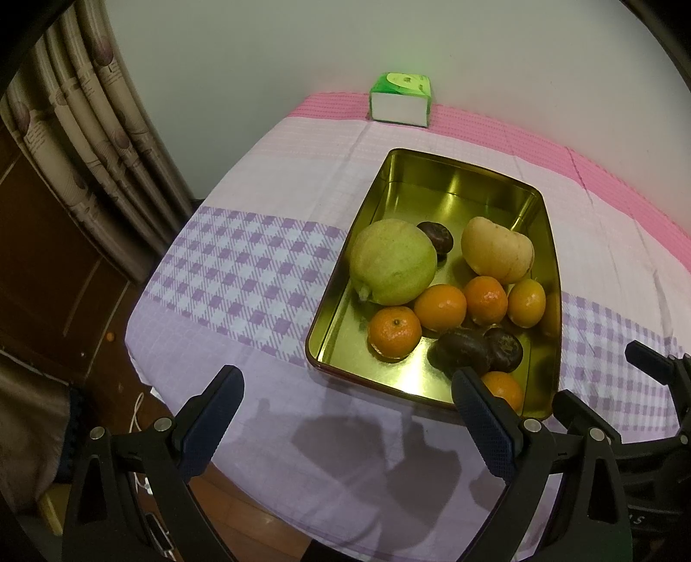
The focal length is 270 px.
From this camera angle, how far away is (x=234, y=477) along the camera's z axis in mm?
157

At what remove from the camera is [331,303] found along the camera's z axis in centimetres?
18.8

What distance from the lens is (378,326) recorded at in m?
0.180

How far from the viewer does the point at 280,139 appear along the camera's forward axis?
363 millimetres

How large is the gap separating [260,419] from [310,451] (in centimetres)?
4.6

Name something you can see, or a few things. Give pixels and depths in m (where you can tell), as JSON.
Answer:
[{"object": "gold-lined metal tin", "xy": [384, 181]}, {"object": "large green fruit", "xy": [392, 262], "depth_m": 0.169}, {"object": "pale yellow fruit", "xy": [496, 251], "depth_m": 0.178}, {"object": "wooden door", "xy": [39, 267]}, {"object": "floor", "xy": [108, 385]}]

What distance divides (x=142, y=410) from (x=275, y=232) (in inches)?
33.04

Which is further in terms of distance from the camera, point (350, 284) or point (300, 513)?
point (350, 284)

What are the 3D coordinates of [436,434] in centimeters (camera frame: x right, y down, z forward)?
(6.6, 10.4, 16.7)

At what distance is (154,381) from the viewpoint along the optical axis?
195mm

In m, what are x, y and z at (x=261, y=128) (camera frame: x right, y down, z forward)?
(-0.229, -0.443, 0.590)

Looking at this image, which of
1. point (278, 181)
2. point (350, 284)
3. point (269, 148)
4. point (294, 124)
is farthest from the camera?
point (294, 124)

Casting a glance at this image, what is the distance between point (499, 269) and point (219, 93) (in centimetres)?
75.7

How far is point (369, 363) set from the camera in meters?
0.197

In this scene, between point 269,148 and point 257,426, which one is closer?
point 257,426

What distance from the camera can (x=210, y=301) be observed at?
0.233 metres

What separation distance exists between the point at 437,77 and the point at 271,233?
17.36 inches

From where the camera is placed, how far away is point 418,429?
171 millimetres
